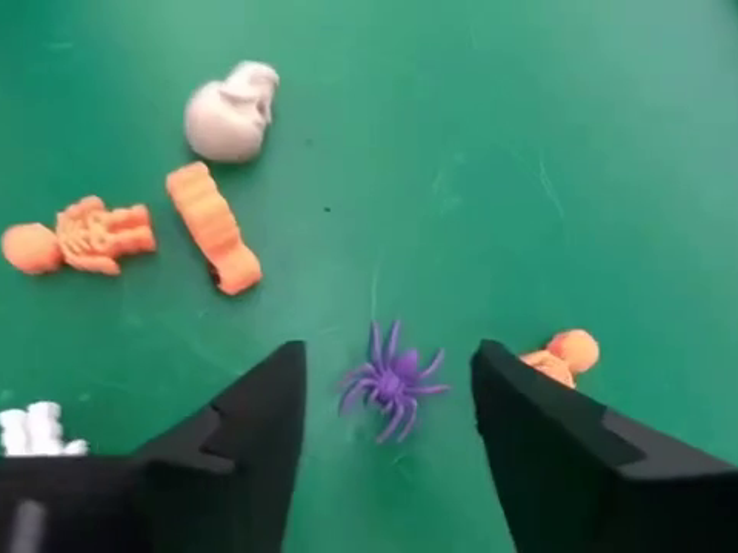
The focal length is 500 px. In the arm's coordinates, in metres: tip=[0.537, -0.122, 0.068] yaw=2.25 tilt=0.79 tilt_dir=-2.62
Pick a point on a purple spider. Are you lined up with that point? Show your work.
Purple spider: at (389, 377)
Spot straight below the gripper: (366, 392)
Gap right in the picture ~ 0.007 m
Gap up in the picture ~ 0.005 m
Picture right, in the arm's axes = (cos(yaw), sin(yaw)) = (cos(2.25), sin(2.25)) = (-0.628, 0.778)
Picture up, in the arm's axes = (-sin(yaw), cos(yaw)) = (-0.778, -0.628)
Move = gap right * picture right + gap up * picture up = 0.007 * (-0.628, 0.778) + 0.005 * (-0.778, -0.628) = (-0.008, 0.002) m
Target = tip + move = (0.537, -0.122) + (-0.008, 0.002) = (0.529, -0.120) m
Length of the move = sqrt((-0.008)**2 + 0.002**2) = 0.008 m
Lined up (within 0.02 m)? 0.008 < 0.02, so yes
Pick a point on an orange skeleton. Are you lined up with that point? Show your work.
Orange skeleton: at (82, 238)
Spot straight below the gripper: (366, 392)
Gap right in the picture ~ -0.078 m
Gap up in the picture ~ 0.035 m
Picture right, in the arm's axes = (cos(yaw), sin(yaw)) = (cos(2.25), sin(2.25)) = (-0.628, 0.778)
Picture up, in the arm's axes = (-sin(yaw), cos(yaw)) = (-0.778, -0.628)
Move = gap right * picture right + gap up * picture up = -0.078 * (-0.628, 0.778) + 0.035 * (-0.778, -0.628) = (0.022, -0.083) m
Target = tip + move = (0.537, -0.122) + (0.022, -0.083) = (0.559, -0.205) m
Length of the move = sqrt(0.022**2 + (-0.083)**2) = 0.086 m
Lined up (within 0.02 m)? 0.086 >= 0.02, so no
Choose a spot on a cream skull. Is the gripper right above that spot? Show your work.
Cream skull: at (229, 117)
Spot straight below the gripper: (366, 392)
Gap right in the picture ~ -0.042 m
Gap up in the picture ~ 0.070 m
Picture right, in the arm's axes = (cos(yaw), sin(yaw)) = (cos(2.25), sin(2.25)) = (-0.628, 0.778)
Picture up, in the arm's axes = (-sin(yaw), cos(yaw)) = (-0.778, -0.628)
Move = gap right * picture right + gap up * picture up = -0.042 * (-0.628, 0.778) + 0.070 * (-0.778, -0.628) = (-0.028, -0.077) m
Target = tip + move = (0.537, -0.122) + (-0.028, -0.077) = (0.509, -0.199) m
Length of the move = sqrt((-0.028)**2 + (-0.077)**2) = 0.082 m
Lined up (within 0.02 m)? 0.082 >= 0.02, so no
